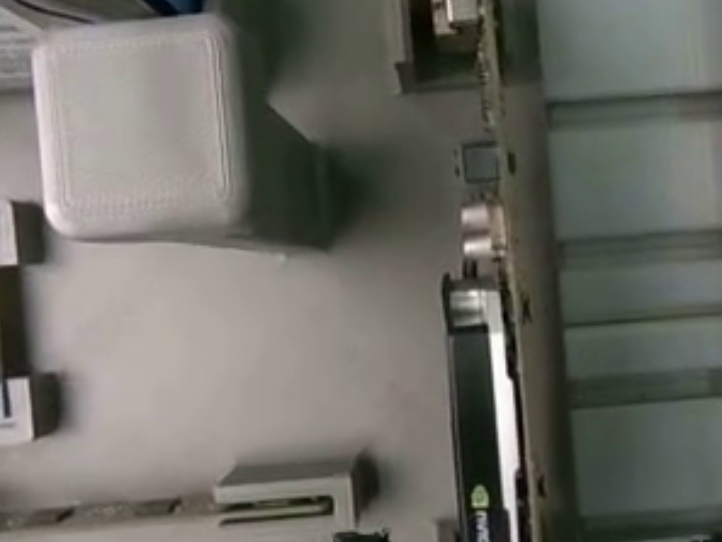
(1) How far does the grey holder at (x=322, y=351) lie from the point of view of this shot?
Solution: 27.1cm
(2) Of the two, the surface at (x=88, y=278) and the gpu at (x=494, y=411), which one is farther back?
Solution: The surface at (x=88, y=278)
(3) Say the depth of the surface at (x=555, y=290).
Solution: 26.6cm
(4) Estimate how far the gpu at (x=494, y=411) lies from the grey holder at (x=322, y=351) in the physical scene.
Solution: 9.0cm
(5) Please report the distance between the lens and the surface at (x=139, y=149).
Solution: 13.0cm
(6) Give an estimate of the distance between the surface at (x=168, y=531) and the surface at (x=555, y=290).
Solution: 12.7cm
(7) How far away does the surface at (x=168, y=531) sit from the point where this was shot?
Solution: 27.5cm
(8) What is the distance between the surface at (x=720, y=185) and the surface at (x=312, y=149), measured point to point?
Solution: 11.5cm
